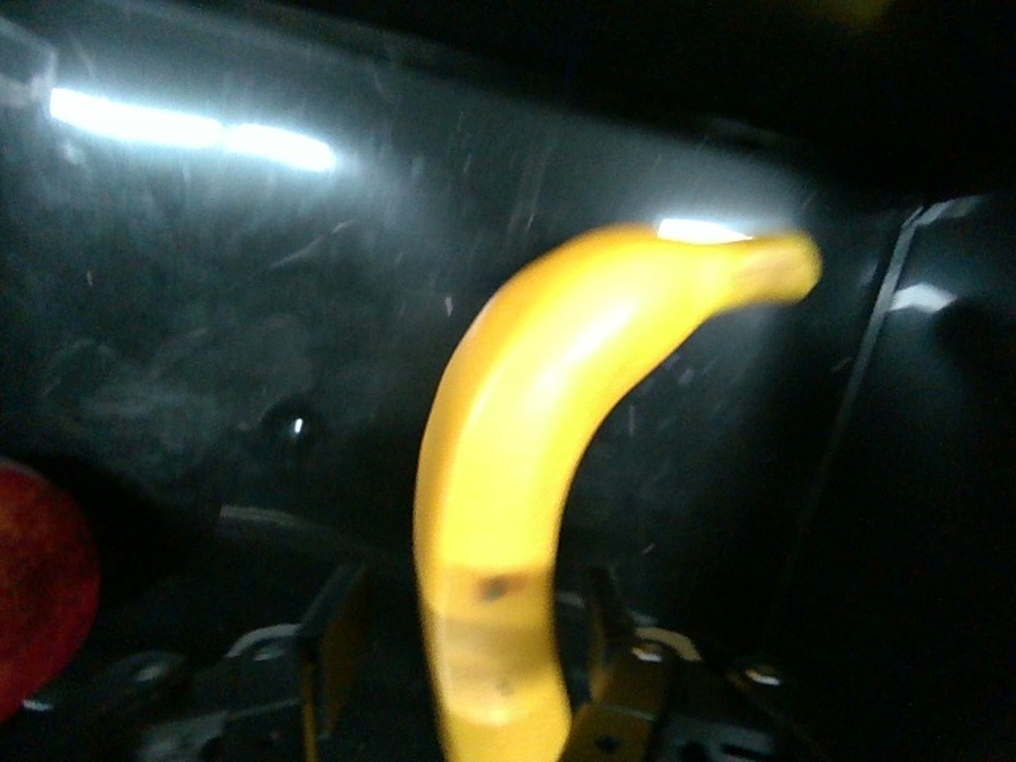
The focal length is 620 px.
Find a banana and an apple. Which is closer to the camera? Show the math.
Banana: pixel (580, 326), depth ≈ 13.1 cm
Apple: pixel (48, 548), depth ≈ 15.3 cm
Compare the depths: 13.1 < 15.3
Closer: banana
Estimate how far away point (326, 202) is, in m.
0.164
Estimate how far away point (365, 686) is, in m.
0.190
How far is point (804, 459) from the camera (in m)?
0.173
